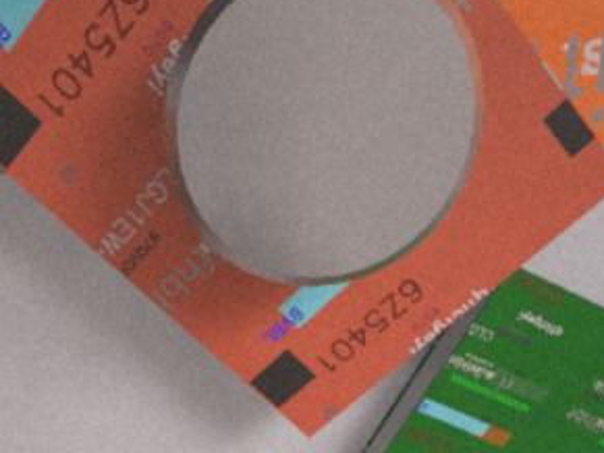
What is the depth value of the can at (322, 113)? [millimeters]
155 mm
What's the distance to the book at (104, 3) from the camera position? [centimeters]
17.4 cm
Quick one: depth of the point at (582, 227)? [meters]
0.244 m
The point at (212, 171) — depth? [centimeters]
15.4 cm
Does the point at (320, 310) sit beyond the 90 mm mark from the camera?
yes
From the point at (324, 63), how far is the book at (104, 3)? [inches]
2.8 in
